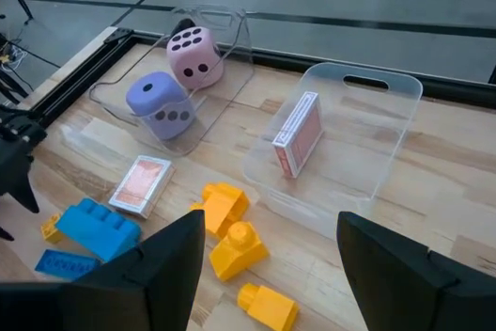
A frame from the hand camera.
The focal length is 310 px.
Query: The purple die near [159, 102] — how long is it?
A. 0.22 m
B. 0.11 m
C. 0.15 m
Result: B.
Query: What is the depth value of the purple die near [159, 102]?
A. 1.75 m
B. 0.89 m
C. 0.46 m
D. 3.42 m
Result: C.
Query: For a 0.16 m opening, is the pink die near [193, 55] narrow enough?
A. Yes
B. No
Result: A.
